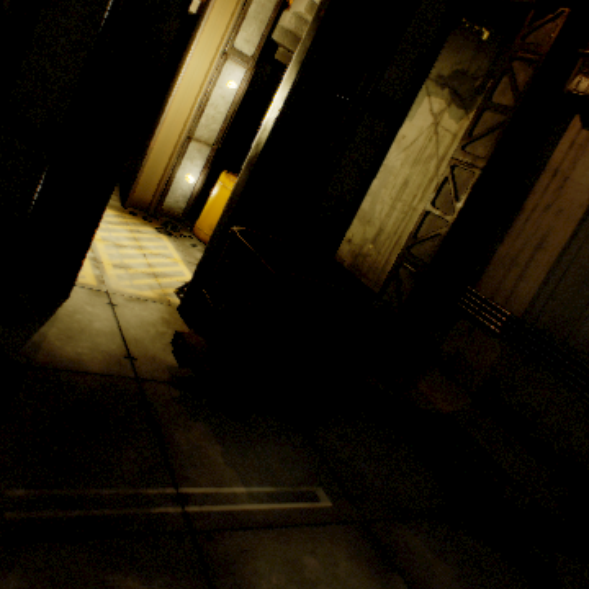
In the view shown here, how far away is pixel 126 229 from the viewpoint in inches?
300

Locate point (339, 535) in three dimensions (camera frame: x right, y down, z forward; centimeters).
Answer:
(31, 168, 403)

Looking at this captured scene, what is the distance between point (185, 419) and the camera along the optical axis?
4.34 metres

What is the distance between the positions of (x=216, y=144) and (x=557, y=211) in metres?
5.43

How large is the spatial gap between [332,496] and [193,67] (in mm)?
6623

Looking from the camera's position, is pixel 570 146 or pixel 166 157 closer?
pixel 570 146

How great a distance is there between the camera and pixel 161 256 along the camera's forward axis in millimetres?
7327

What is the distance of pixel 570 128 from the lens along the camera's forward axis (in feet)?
20.4

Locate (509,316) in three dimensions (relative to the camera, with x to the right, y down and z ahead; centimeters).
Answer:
(254, 20, 636)

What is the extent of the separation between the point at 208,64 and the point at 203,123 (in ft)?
3.23

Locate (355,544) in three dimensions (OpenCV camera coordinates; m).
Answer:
(0.43, 1.73, 4.04)

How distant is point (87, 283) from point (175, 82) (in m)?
3.97

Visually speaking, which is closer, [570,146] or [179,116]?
[570,146]

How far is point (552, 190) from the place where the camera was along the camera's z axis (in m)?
6.28

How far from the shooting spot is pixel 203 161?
29.3 ft

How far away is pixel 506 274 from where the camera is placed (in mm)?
6584

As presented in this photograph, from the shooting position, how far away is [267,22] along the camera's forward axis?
8.19 metres

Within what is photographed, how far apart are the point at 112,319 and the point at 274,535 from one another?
2571mm

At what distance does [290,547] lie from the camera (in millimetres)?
3695

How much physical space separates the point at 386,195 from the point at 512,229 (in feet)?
7.72
